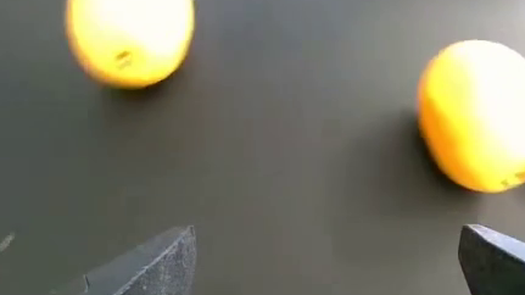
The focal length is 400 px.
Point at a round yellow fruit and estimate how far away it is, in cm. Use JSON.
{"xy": [487, 115], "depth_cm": 17.9}
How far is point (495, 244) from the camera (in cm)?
9.1
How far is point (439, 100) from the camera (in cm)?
19.3
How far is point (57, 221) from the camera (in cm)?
17.8
